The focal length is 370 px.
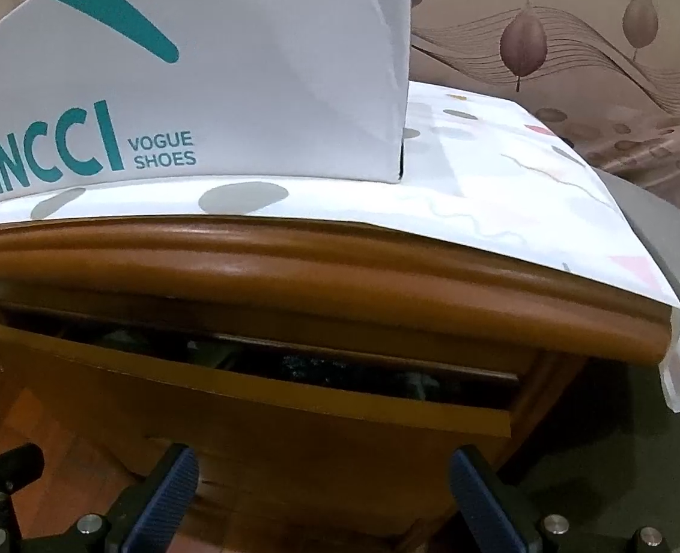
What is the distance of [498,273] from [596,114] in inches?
18.01

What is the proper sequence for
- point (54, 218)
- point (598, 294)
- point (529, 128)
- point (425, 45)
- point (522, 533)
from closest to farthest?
point (522, 533), point (598, 294), point (54, 218), point (529, 128), point (425, 45)

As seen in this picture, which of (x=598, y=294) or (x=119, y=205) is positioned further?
(x=119, y=205)

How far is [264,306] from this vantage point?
0.121 meters

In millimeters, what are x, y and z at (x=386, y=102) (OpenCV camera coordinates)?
(17, -64, 125)

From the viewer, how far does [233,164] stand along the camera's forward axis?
0.476 ft

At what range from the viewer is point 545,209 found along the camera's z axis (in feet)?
0.454

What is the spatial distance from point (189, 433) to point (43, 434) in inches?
22.97

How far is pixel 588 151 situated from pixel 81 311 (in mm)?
592

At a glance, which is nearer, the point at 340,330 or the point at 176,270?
the point at 176,270

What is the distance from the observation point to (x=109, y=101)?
128mm

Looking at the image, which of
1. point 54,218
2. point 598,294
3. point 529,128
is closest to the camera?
point 598,294

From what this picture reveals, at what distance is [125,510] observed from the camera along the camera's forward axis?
0.063m

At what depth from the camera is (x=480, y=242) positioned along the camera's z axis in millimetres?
109

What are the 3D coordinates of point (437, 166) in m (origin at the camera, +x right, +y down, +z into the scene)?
(0.045, -0.053, 0.165)

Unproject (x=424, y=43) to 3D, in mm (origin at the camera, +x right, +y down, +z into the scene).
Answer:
(107, -299, 393)

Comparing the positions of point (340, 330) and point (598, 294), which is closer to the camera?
point (598, 294)

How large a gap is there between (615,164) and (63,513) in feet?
3.188

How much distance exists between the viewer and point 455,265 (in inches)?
4.29

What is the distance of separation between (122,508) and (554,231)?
161 mm

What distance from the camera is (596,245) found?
118 mm

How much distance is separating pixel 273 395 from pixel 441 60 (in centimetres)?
44.1

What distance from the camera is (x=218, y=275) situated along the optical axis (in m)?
0.117
